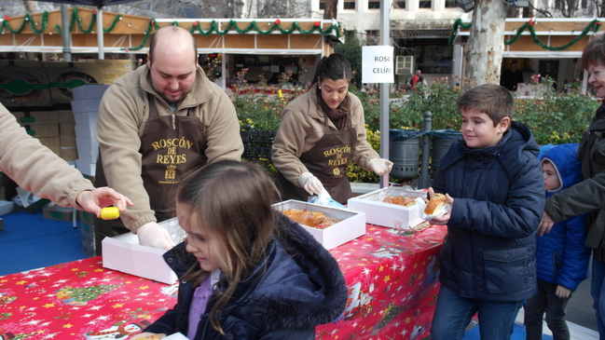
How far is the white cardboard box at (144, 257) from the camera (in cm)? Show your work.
Edge pixels: (102, 240), (183, 240)
Actual span ~ 31.3 cm
Span in pixels = 183 - 102 = 81 px
Focal length ~ 450 px
Depth = focal length * actual span / span in pixels = 450 * 31.3 / 81 = 173.9 cm
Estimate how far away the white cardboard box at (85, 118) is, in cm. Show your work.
Edge pixels: (74, 119), (97, 116)
Actual span ~ 19.8 cm
Span in pixels = sqrt((97 - 74)**2 + (119 - 116)**2) = 23 px
Depth = focal length * actual span / span in pixels = 450 * 19.8 / 23 = 387.4 cm
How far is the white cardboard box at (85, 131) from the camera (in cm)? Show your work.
Edge pixels: (74, 130), (95, 130)
Actual span ~ 18.6 cm
Span in pixels = 95 - 74 = 21 px
Depth = focal length * actual span / span in pixels = 450 * 18.6 / 21 = 398.6 cm
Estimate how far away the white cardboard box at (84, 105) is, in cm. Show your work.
Edge pixels: (71, 106), (99, 104)
Actual span ~ 23.8 cm
Span in pixels = sqrt((99 - 71)**2 + (106 - 104)**2) = 28 px
Depth = focal length * actual span / span in pixels = 450 * 23.8 / 28 = 382.5 cm
